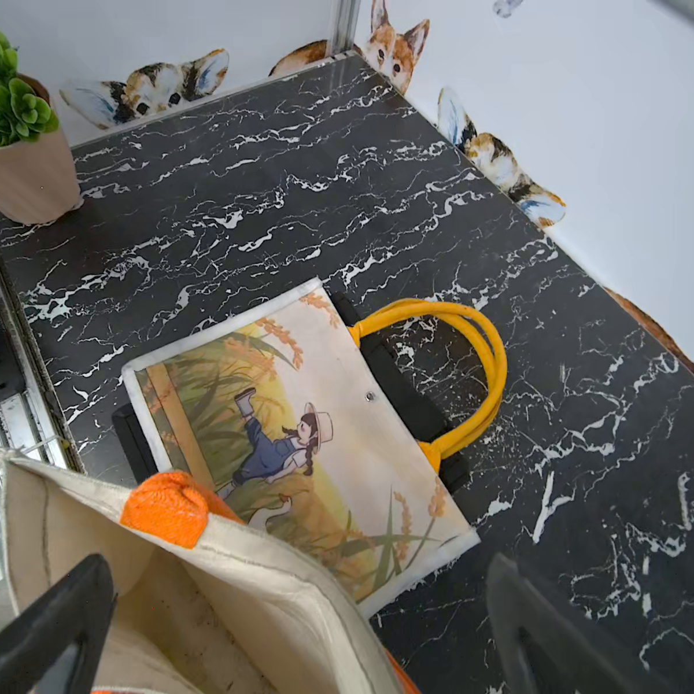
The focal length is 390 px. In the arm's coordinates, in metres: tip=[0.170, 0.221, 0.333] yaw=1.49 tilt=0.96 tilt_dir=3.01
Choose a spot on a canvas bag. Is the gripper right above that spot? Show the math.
Canvas bag: pixel (196, 644)
Going straight down, the gripper lands at: (286, 574)
Gap right in the image ≈ -0.067 m
Gap up in the image ≈ -0.049 m
Image right, in the arm's axes = (cos(yaw), sin(yaw)) = (cos(1.49), sin(1.49)) = (0.081, 0.997)
Image up, in the arm's axes = (-sin(yaw), cos(yaw)) = (-0.997, 0.081)
Move = gap right · image right + gap up · image up = -0.067 · (0.081, 0.997) + (-0.049) · (-0.997, 0.081) = (0.043, -0.071) m
New position = tip + move = (0.170, 0.221) + (0.043, -0.071) = (0.213, 0.150) m
Length of the move = √(0.043² + (-0.071)²) = 0.083 m
Lined up (within 0.02 m)? 0.083 ≥ 0.02, so no
